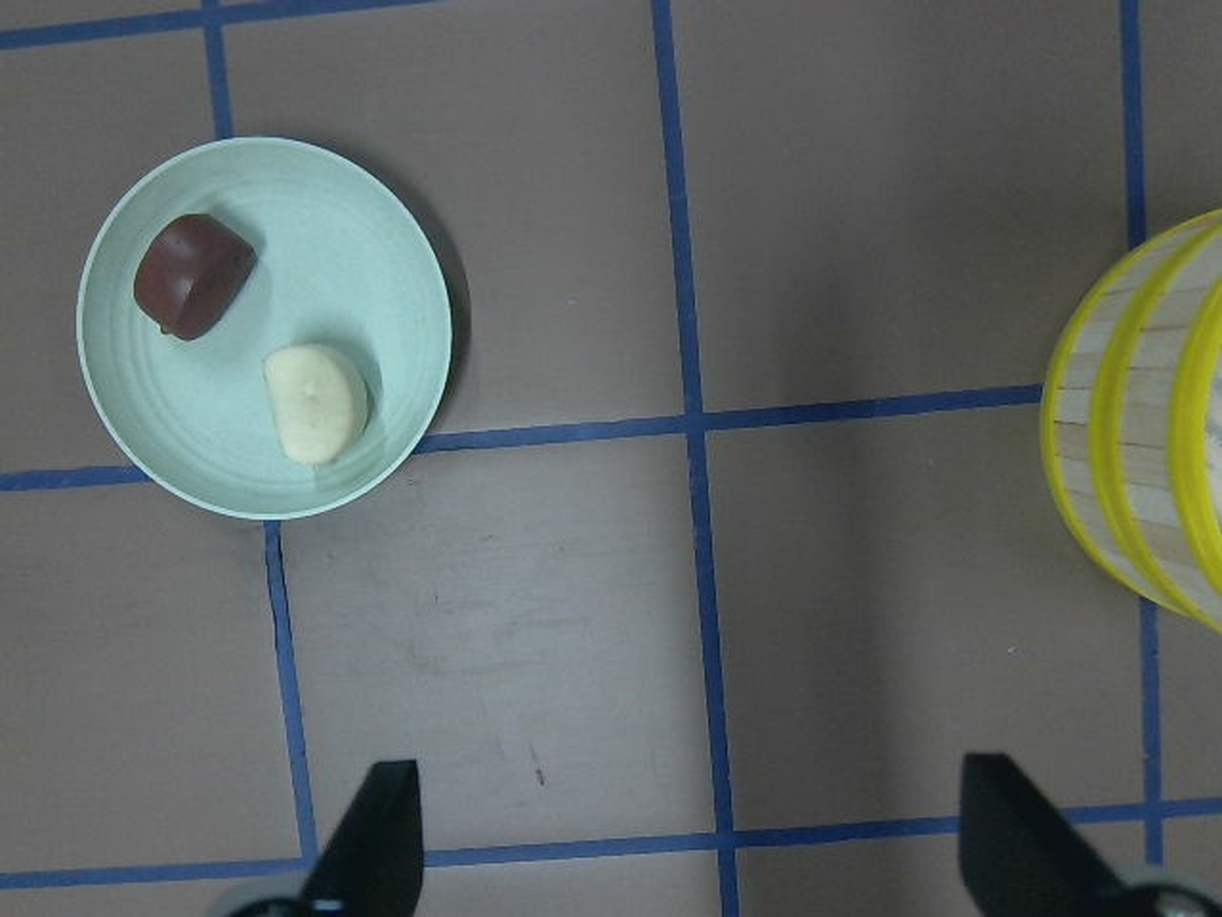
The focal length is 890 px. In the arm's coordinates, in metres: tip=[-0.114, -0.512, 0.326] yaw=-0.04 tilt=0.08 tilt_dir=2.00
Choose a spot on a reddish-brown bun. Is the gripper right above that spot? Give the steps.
Reddish-brown bun: pixel (191, 274)
Spot straight below the gripper: (666, 542)
Offset right in the picture ≈ -0.237 m
Offset up in the picture ≈ 0.146 m
Picture right, in the arm's axes = (cos(yaw), sin(yaw)) = (cos(-0.04), sin(-0.04)) = (0.999, -0.040)
Picture up, in the arm's axes = (-sin(yaw), cos(yaw)) = (0.040, 0.999)
Move = offset right × picture right + offset up × picture up = -0.237 × (0.999, -0.040) + 0.146 × (0.040, 0.999) = (-0.231, 0.155) m
Goal = tip + move = (-0.114, -0.512) + (-0.231, 0.155) = (-0.345, -0.357) m
Length of the move = √((-0.231)² + 0.155²) = 0.278 m
Lined up (within 0.02 m)? 0.278 ≥ 0.02, so no
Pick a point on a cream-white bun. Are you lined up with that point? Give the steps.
Cream-white bun: pixel (317, 402)
Spot straight below the gripper: (666, 542)
Offset right in the picture ≈ -0.176 m
Offset up in the picture ≈ 0.080 m
Picture right, in the arm's axes = (cos(yaw), sin(yaw)) = (cos(-0.04), sin(-0.04)) = (0.999, -0.040)
Picture up, in the arm's axes = (-sin(yaw), cos(yaw)) = (0.040, 0.999)
Move = offset right × picture right + offset up × picture up = -0.176 × (0.999, -0.040) + 0.080 × (0.040, 0.999) = (-0.173, 0.087) m
Goal = tip + move = (-0.114, -0.512) + (-0.173, 0.087) = (-0.287, -0.425) m
Length of the move = √((-0.173)² + 0.087²) = 0.194 m
Lined up (within 0.02 m)? 0.194 ≥ 0.02, so no
